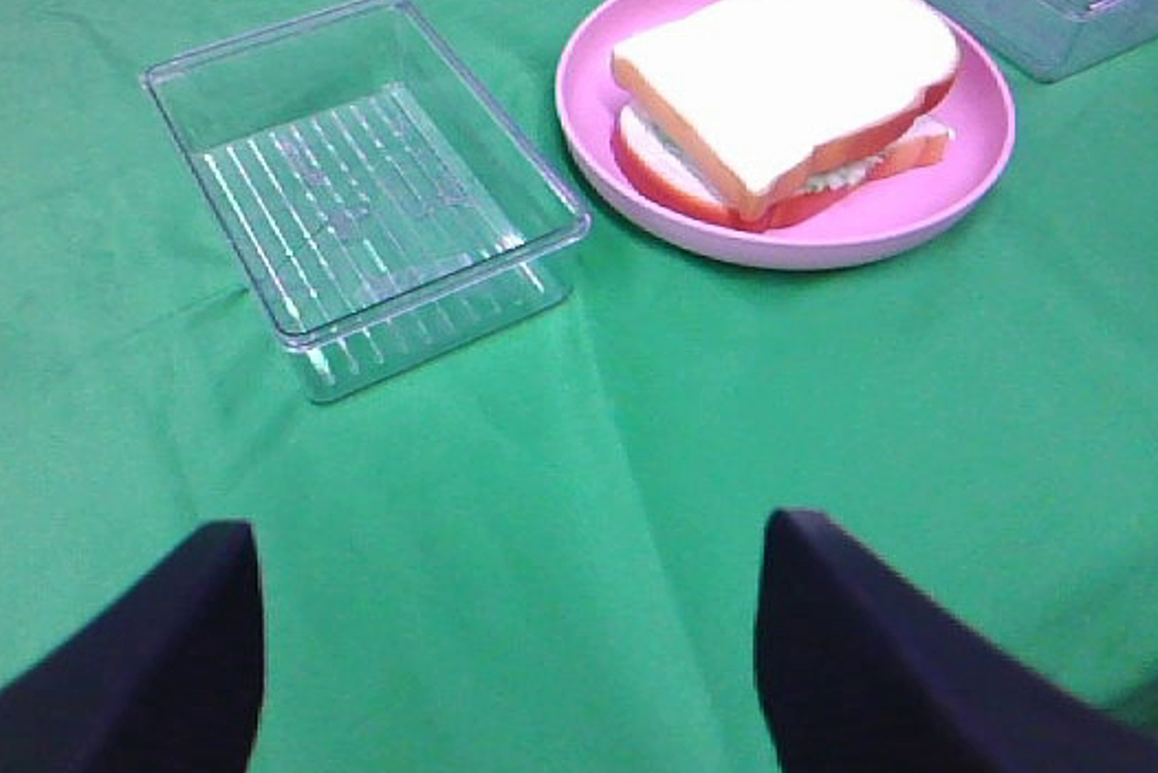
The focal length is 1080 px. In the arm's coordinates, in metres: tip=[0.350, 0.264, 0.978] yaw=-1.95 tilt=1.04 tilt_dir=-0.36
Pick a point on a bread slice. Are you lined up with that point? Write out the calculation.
Bread slice: pixel (800, 73)
Going straight down, the gripper lands: below the image
Error right in the image ≈ 0.132 m
Error up in the image ≈ 0.339 m
Image right, in the arm's axes = (cos(yaw), sin(yaw)) = (cos(-1.95), sin(-1.95)) = (-0.370, -0.929)
Image up, in the arm's axes = (-sin(yaw), cos(yaw)) = (0.929, -0.370)
Move = error right · image right + error up · image up = 0.132 · (-0.370, -0.929) + 0.339 · (0.929, -0.370) = (0.266, -0.248) m
Goal = tip + move = (0.350, 0.264) + (0.266, -0.248) = (0.616, 0.016) m
Distance to move = √(0.266² + (-0.248)²) = 0.364 m
Lined up (within 0.02 m)? 0.364 ≥ 0.02, so no
